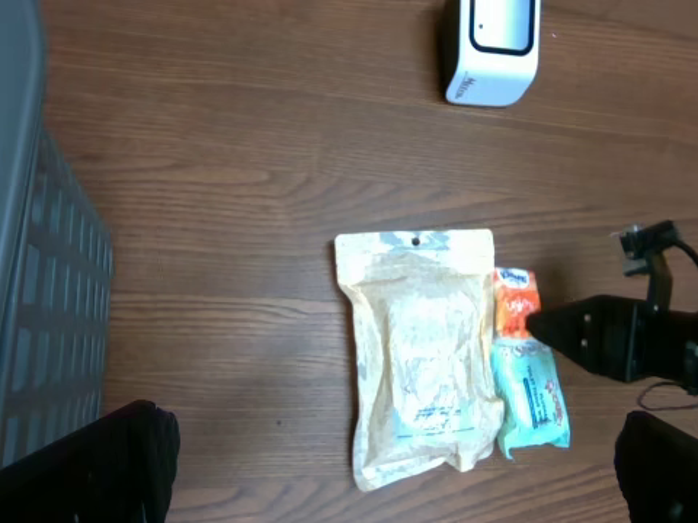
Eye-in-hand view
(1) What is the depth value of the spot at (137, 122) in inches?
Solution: 17.7
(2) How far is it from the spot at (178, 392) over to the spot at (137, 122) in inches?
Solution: 9.7
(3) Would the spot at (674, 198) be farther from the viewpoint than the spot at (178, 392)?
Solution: Yes.
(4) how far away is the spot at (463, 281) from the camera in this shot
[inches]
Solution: 17.7
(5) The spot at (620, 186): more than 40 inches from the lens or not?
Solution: No.
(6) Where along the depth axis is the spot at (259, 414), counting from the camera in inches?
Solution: 16.7
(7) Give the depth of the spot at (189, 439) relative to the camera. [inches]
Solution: 16.2
